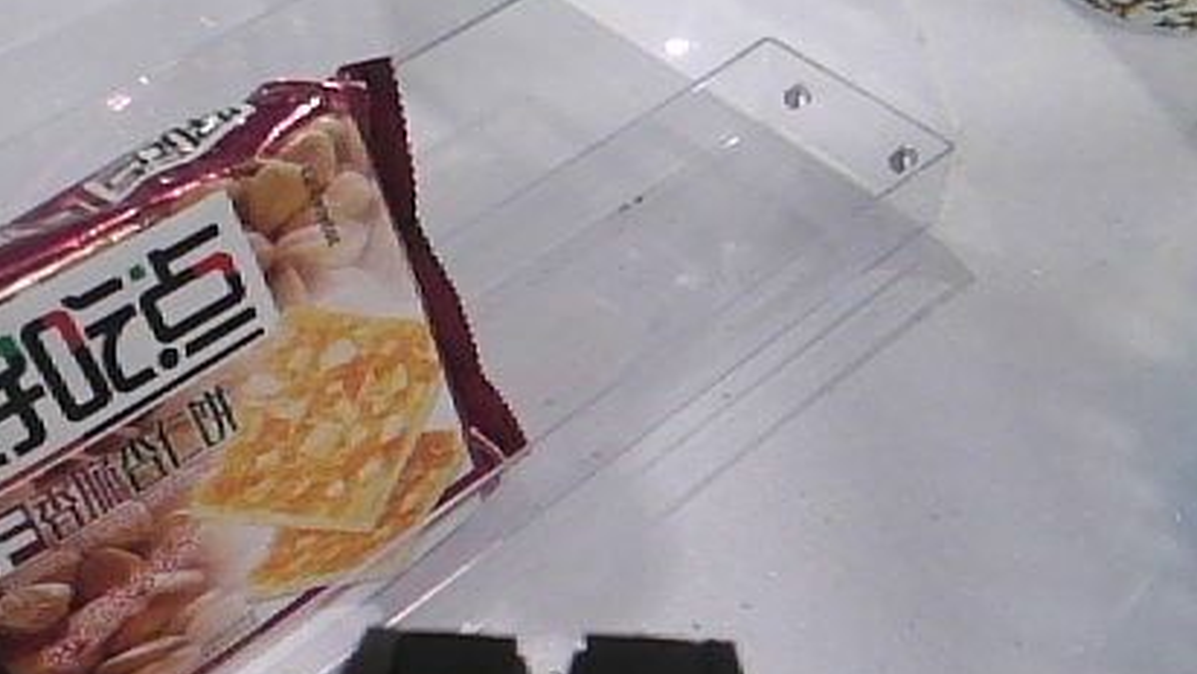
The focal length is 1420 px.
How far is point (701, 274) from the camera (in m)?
0.452
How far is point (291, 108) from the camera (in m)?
0.309
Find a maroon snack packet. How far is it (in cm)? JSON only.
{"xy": [172, 408], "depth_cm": 30.5}
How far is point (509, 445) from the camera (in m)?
0.389
